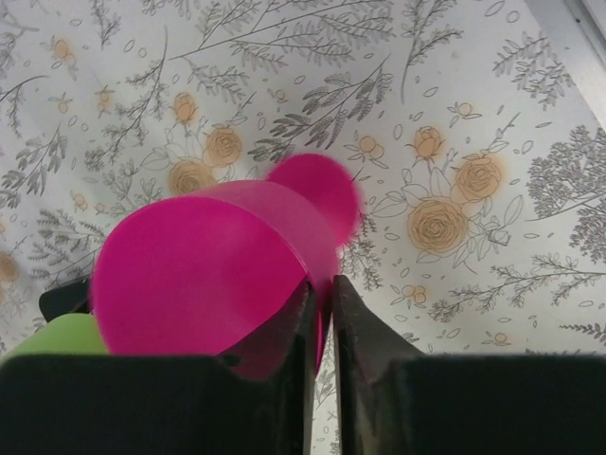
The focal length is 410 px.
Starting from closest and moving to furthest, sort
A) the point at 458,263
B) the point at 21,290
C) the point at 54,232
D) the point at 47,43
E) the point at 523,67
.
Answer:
1. the point at 523,67
2. the point at 458,263
3. the point at 47,43
4. the point at 54,232
5. the point at 21,290

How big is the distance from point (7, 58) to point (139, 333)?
0.300 meters

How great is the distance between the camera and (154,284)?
15.5cm

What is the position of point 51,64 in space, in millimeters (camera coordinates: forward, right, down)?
(323, -191, -124)

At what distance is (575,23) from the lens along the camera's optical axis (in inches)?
8.69

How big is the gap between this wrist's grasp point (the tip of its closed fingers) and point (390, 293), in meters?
0.158

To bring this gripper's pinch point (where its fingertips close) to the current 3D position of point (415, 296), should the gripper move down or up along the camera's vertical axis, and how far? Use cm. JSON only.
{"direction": "down", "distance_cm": 2.9}

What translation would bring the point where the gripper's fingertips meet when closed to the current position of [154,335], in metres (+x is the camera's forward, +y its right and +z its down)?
(0.006, -0.063, 0.020)

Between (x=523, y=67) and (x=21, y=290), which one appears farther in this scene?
(x=21, y=290)

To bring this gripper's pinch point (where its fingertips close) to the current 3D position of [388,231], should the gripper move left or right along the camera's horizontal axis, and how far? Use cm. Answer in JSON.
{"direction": "right", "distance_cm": 5.1}

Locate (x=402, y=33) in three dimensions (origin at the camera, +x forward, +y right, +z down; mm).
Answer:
(245, 61, -117)

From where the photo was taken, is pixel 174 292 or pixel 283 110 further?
pixel 283 110

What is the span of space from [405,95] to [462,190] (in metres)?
0.071

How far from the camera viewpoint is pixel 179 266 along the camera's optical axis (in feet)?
0.516

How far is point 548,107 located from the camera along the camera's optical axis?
233mm

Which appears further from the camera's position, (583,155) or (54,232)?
(54,232)

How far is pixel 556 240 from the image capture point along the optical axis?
0.824 ft

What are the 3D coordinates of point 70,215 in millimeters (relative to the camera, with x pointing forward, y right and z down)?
(358, -197, -10)

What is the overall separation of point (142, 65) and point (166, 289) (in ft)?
0.690

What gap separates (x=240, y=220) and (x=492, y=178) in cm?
17.5

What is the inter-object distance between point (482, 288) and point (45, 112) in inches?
14.12

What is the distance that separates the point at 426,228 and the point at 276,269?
14.7cm

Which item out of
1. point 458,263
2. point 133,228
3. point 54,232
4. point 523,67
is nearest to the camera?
point 133,228

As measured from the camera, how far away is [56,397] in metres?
0.033

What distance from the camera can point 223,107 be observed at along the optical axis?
0.958ft

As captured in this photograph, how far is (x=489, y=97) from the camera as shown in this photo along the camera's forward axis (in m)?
0.241

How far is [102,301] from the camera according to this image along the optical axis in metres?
0.147
